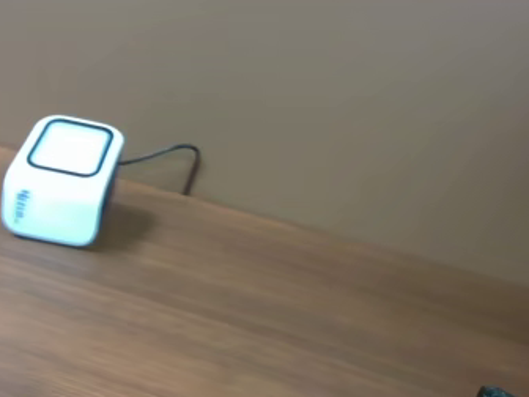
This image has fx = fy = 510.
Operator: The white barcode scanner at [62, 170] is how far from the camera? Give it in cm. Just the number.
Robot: 47.2
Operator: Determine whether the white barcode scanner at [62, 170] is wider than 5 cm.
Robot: yep
